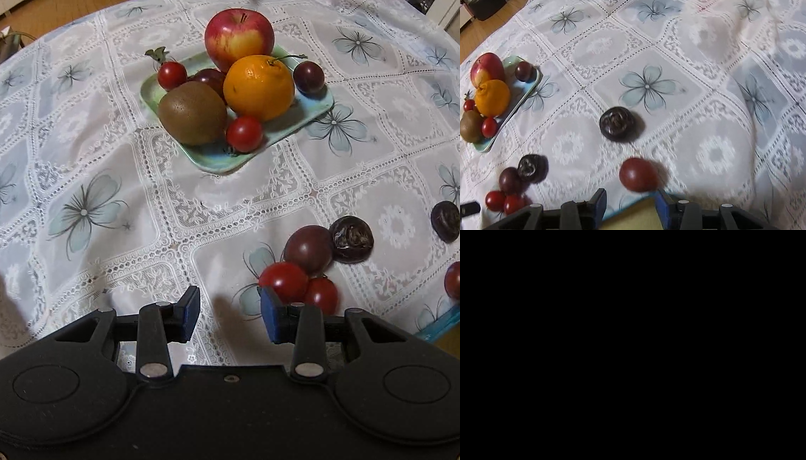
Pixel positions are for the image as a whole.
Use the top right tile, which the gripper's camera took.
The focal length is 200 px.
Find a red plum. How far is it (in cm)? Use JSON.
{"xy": [637, 175], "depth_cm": 19.8}
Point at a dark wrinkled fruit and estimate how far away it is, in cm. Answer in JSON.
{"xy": [617, 123], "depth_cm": 22.4}
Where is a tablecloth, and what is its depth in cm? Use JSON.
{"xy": [706, 82], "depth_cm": 25.2}
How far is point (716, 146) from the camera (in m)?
0.217
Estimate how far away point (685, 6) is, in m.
0.288
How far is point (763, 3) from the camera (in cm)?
22.3
